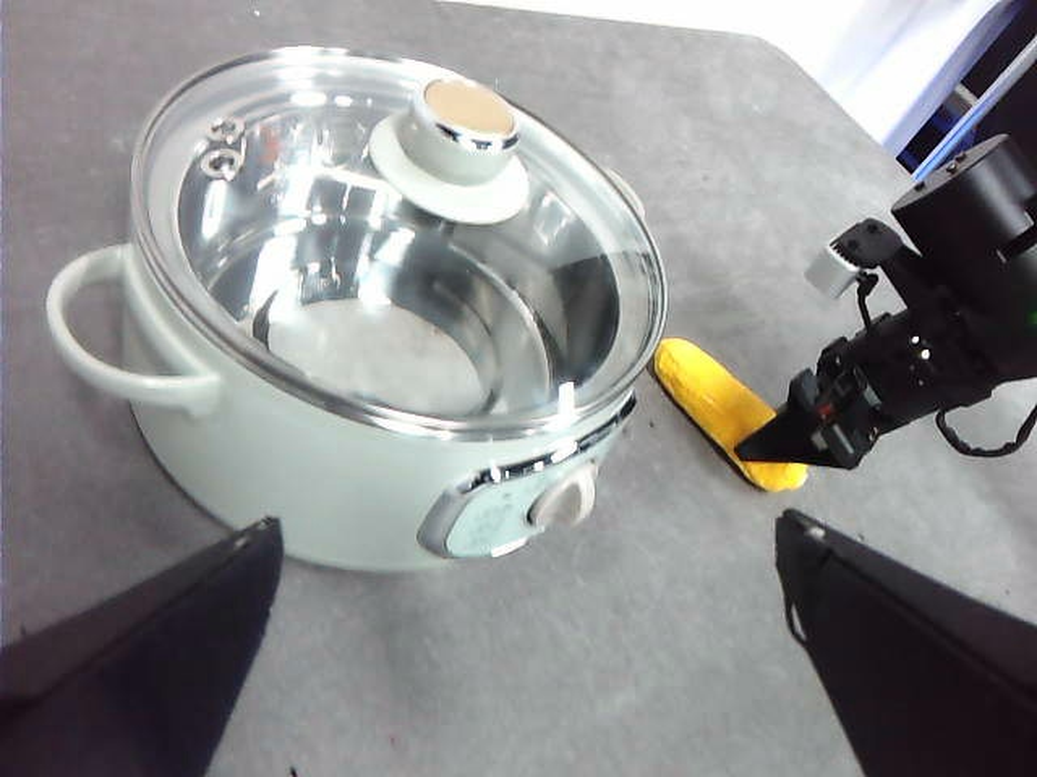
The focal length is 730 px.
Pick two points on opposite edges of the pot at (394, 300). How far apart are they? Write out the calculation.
True size ≈ 22.2 cm
Edge pixels: (132, 173), (605, 452)
Size in the image = sqrt((605 - 132)^2 + (452 - 173)^2) = 549 px
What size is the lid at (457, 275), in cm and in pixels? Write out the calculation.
True size ≈ 23.2 cm
Edge pixels: (150, 121), (641, 367)
Size in the image = sqrt((641 - 150)^2 + (367 - 121)^2) = 549 px
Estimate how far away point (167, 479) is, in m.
0.363
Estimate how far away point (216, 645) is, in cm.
10.7
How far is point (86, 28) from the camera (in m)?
0.544
